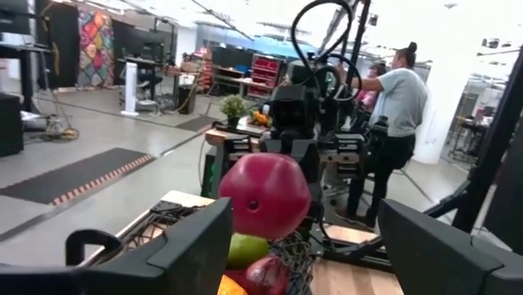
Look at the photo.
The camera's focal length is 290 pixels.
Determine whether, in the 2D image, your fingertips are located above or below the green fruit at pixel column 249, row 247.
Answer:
above
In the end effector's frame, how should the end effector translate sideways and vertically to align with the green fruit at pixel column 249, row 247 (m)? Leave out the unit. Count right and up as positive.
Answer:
[-0.078, -0.272]
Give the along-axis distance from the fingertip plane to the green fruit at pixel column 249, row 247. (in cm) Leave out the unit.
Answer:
34.7
